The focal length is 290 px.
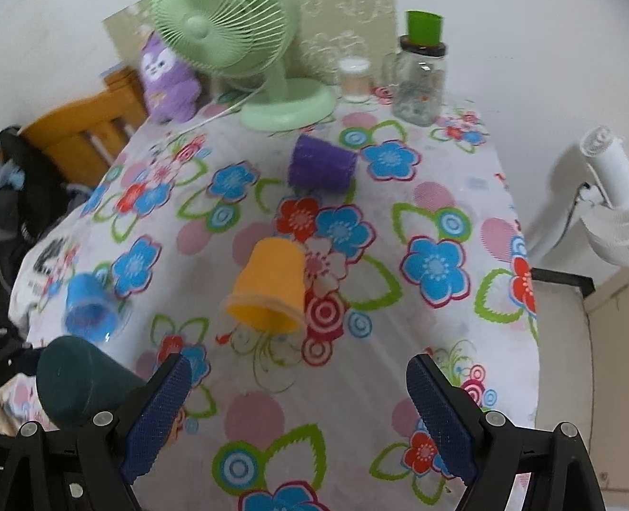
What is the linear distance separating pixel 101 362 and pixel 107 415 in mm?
81

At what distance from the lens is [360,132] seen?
42.5 cm

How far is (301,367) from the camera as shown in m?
0.26

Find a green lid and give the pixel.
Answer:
(424,29)

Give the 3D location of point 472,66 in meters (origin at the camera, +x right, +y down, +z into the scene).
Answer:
(0.307, -0.368, 0.419)

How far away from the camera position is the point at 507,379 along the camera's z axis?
0.22 m

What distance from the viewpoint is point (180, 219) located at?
0.37m

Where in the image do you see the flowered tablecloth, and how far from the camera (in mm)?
(282, 409), 238 mm

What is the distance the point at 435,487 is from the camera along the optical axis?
0.601 feet

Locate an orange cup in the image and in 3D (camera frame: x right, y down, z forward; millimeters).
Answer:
(267, 285), at (-37, 24, 230)

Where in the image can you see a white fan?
(624,209)

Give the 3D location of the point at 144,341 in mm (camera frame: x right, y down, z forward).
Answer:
(-193, 95, 284)

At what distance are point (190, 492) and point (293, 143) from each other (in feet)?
1.54

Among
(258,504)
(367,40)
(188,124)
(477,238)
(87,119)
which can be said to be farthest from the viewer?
(87,119)

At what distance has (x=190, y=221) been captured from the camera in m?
0.37

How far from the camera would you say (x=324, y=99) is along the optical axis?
459 mm

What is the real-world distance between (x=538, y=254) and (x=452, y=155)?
48.4 cm

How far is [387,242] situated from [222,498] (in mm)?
315

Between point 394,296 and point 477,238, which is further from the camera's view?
point 477,238

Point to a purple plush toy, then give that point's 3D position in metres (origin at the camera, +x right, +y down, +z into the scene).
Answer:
[167,80], at (-0.275, -0.345, 0.442)

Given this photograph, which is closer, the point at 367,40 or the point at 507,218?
the point at 507,218

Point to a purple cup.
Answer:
(322,166)

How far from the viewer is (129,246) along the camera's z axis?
36.1 cm
